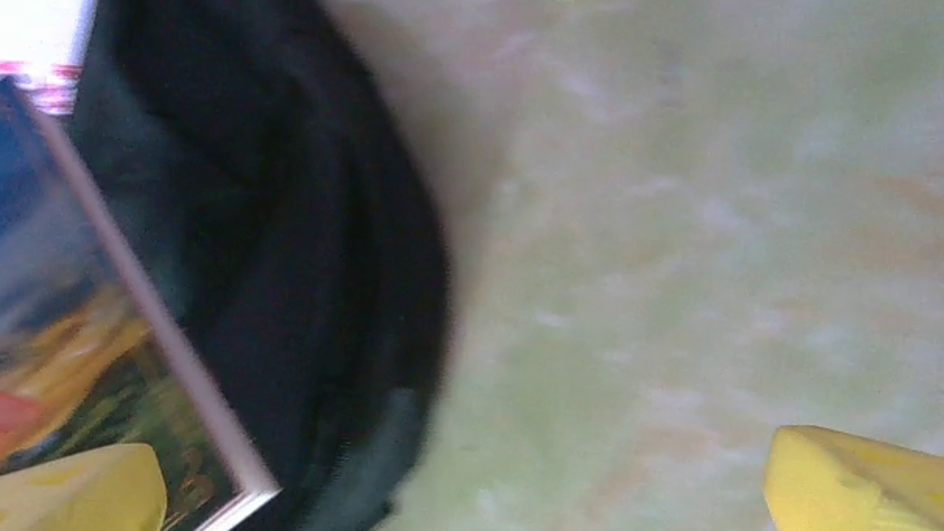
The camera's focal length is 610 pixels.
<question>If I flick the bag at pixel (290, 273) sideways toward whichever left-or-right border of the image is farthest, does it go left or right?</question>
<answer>right</answer>
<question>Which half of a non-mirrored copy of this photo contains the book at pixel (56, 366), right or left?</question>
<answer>left</answer>
